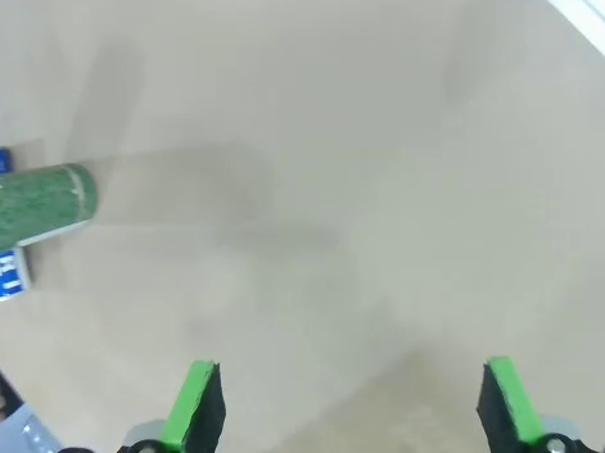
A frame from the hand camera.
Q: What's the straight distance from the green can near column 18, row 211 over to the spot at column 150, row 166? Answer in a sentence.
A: Measured point to point, the green can near column 18, row 211 and the spot at column 150, row 166 are 10.0 centimeters apart.
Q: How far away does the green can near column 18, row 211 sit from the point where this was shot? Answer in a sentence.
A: The camera sees the green can near column 18, row 211 at a depth of 26.5 centimeters.
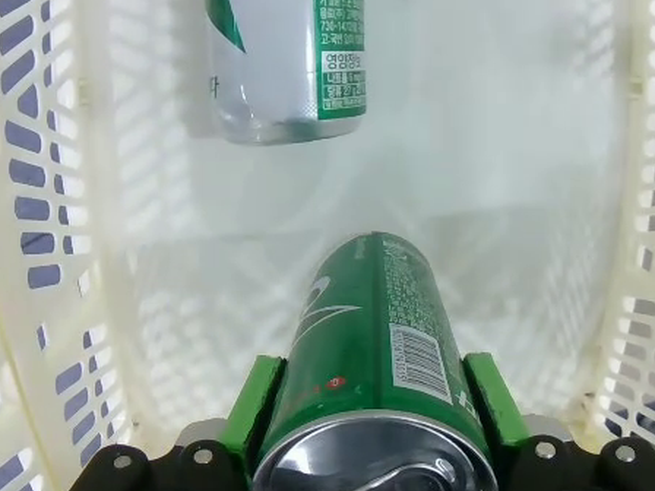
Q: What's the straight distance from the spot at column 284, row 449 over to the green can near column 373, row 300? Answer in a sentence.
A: Measured point to point, the spot at column 284, row 449 and the green can near column 373, row 300 are 5.9 centimeters apart.
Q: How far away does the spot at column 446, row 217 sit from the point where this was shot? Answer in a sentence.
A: The camera sees the spot at column 446, row 217 at a depth of 22.0 centimeters.
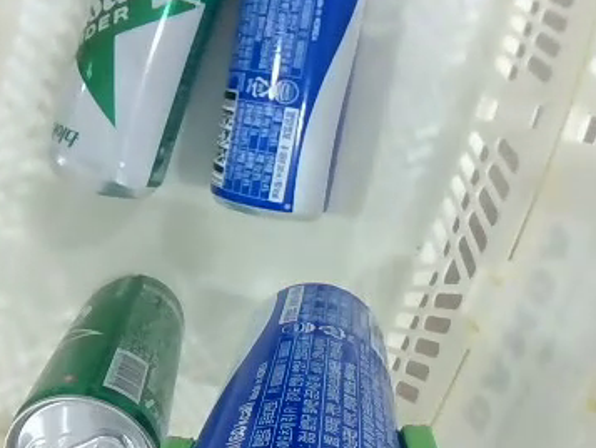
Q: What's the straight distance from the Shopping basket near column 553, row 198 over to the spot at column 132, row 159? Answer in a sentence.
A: Measured point to point, the Shopping basket near column 553, row 198 and the spot at column 132, row 159 are 15.8 centimeters apart.
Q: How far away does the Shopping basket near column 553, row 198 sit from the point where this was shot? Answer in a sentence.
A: The camera sees the Shopping basket near column 553, row 198 at a depth of 19.7 centimeters.
